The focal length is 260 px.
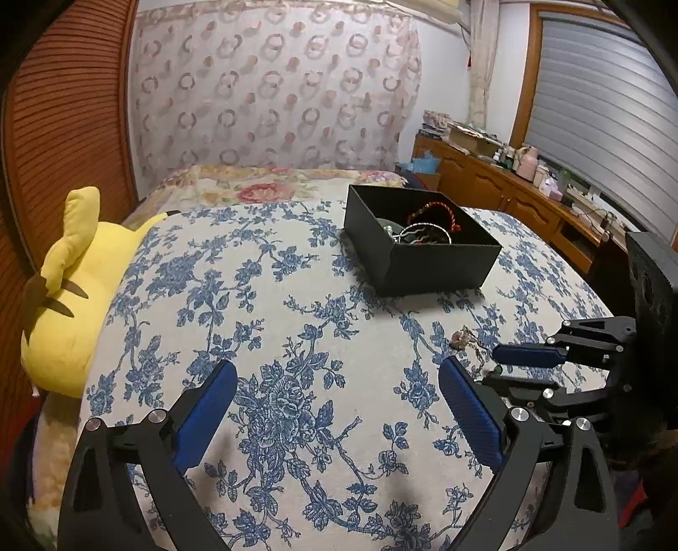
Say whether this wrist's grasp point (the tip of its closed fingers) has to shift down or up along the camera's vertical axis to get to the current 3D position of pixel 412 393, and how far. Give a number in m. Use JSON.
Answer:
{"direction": "down", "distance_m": 0.036}

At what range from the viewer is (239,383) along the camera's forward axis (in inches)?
6.01

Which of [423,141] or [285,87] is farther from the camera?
[423,141]

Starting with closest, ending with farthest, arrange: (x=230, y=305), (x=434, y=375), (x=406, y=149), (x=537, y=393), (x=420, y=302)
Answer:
(x=537, y=393) < (x=434, y=375) < (x=230, y=305) < (x=420, y=302) < (x=406, y=149)

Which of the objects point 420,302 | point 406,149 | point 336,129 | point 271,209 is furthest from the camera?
point 406,149

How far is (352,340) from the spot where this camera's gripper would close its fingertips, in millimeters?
62

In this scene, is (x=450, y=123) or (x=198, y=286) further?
(x=450, y=123)

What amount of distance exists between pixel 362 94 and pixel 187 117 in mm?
1371

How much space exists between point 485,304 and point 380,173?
136.9cm

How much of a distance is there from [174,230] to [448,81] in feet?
8.41

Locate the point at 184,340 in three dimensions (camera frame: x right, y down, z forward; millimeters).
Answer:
(-115, 39, 169)

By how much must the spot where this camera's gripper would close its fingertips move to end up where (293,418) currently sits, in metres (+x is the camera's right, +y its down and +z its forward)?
(-0.027, 0.043, 0.011)

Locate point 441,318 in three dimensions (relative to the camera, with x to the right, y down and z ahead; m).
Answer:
(0.091, 0.026, 0.220)

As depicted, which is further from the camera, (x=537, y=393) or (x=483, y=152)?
(x=483, y=152)

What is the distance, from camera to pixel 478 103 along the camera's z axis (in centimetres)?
152.1

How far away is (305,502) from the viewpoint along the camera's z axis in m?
0.10

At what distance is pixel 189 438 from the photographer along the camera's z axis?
63 mm

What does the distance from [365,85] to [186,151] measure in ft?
4.91

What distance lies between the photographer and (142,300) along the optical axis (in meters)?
0.19

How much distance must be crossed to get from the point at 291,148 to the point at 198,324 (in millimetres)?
2023

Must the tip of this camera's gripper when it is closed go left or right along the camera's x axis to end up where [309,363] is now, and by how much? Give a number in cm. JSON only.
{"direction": "left", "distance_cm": 1.9}

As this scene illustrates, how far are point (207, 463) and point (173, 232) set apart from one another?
270 millimetres

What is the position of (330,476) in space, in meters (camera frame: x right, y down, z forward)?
(-0.005, 0.103, 0.117)

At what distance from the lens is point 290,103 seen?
5.184ft

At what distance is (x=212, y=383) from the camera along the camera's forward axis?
8.9cm

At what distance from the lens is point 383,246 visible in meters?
0.21

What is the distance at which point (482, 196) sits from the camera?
1.46m
